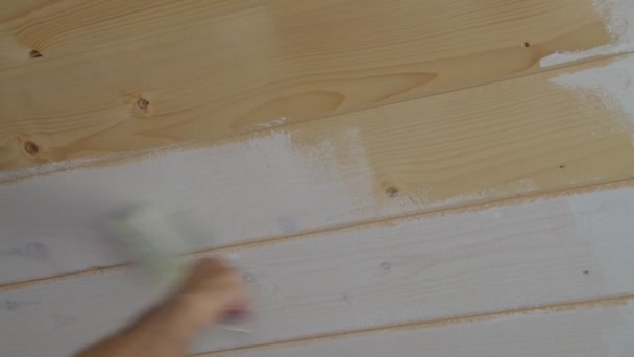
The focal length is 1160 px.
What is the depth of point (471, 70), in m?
1.189
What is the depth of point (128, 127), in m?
1.253
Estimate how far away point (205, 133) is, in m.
1.245
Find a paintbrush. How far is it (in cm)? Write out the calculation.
Pixel: (161, 250)
Edge pixels: (120, 211), (247, 331)
Span in the image = √((247 − 120)² + (331 − 211)²) = 175 px
True span ≈ 19.0 cm
Distance = focal length × true span / span in the image = 1160 × 19.0 / 175 = 125.9 cm
